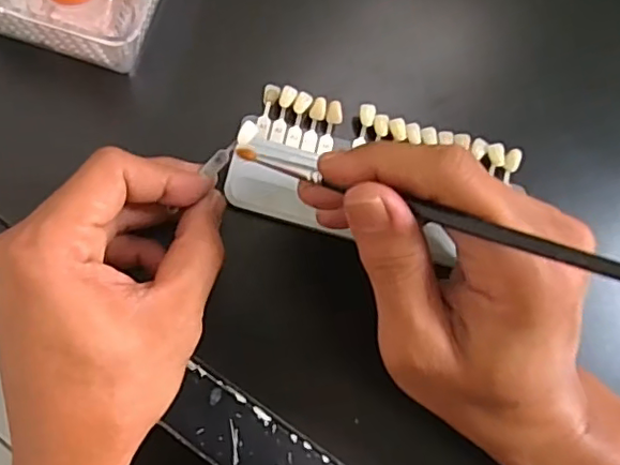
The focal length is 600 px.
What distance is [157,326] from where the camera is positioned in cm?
22.6

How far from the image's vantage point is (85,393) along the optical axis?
8.37 inches

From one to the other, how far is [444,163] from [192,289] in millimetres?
108

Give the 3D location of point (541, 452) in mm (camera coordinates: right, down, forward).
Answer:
(86, 84, 259)

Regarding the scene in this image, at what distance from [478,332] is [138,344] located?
12.3 centimetres

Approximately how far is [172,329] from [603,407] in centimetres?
17.9

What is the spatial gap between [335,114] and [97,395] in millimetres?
180

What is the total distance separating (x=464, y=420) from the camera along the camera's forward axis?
253mm

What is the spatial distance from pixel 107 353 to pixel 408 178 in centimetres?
12.5

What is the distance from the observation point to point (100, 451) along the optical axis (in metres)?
0.220

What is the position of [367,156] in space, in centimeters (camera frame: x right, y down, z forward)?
(1.9, -2.8, 22.2)

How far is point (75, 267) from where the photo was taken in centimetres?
20.9

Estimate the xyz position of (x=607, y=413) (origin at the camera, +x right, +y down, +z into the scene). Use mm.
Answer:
(117, 72, 275)

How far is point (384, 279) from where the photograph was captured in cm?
22.6

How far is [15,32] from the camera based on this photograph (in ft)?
0.902

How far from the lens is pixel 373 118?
0.314m

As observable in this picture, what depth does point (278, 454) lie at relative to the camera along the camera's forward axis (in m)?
0.287

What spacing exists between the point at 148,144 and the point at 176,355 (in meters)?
0.457
